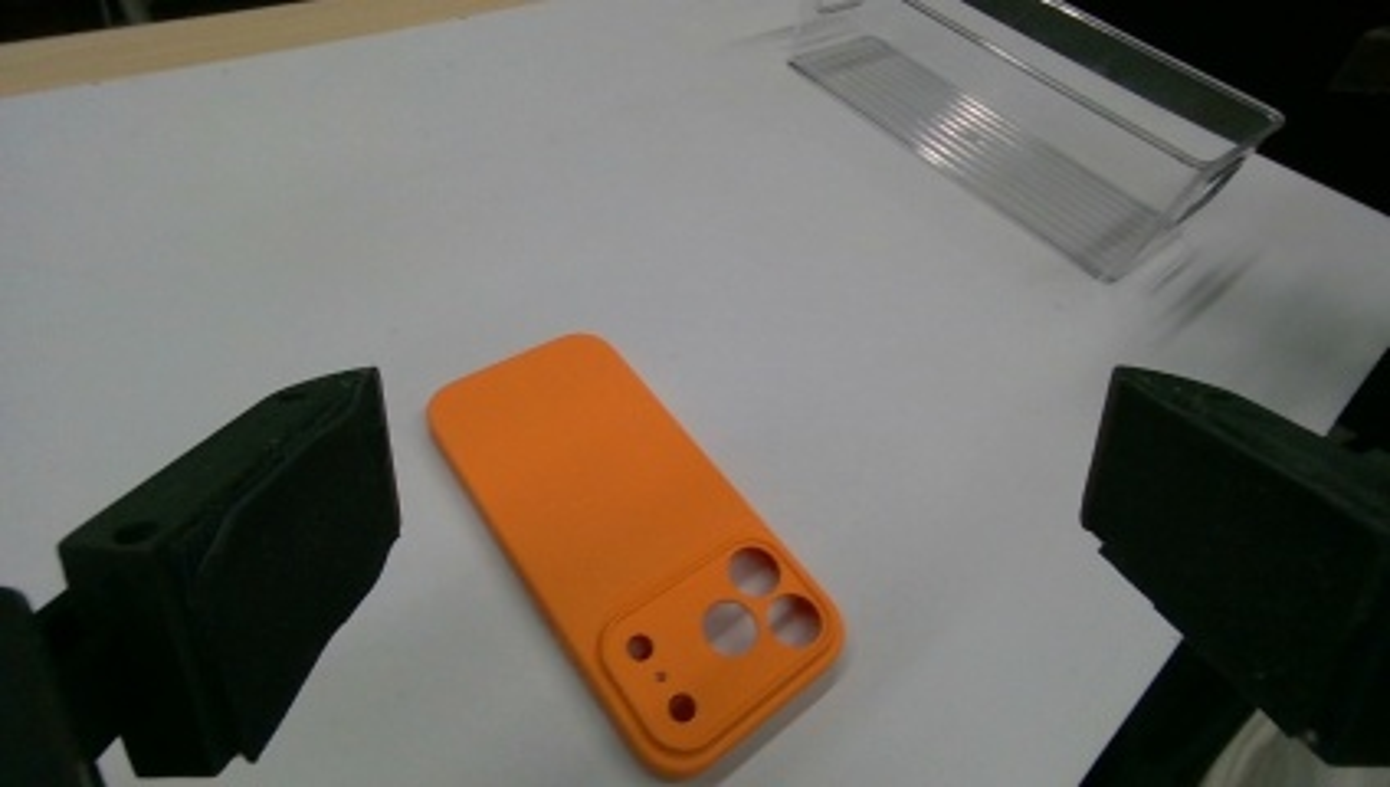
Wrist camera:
* **tray (x, y):** (1050,132)
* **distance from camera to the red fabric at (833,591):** no red fabric in this image
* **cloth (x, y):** no cloth visible
* **case position in the image:** (634,532)
